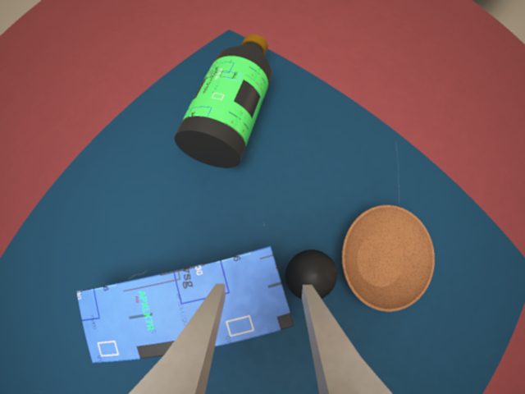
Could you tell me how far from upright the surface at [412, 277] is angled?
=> 46°
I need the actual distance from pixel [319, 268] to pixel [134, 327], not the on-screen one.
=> 5.7 inches
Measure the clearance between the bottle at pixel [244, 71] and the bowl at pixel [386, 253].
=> 4.4 inches
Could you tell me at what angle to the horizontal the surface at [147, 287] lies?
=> 0°
